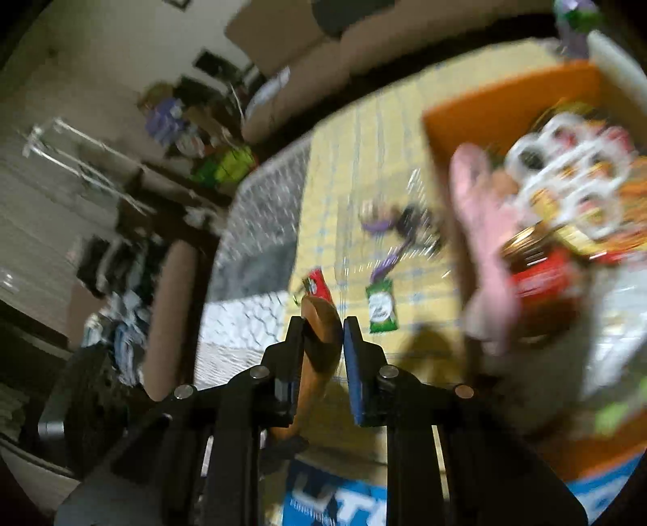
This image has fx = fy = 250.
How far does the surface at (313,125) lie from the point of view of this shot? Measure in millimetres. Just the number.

963

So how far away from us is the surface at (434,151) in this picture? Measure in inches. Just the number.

7.4

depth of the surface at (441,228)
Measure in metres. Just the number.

0.239

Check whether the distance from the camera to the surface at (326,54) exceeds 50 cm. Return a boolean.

True

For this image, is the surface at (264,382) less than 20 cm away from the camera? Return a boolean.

True

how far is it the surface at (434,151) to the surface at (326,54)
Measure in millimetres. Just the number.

970

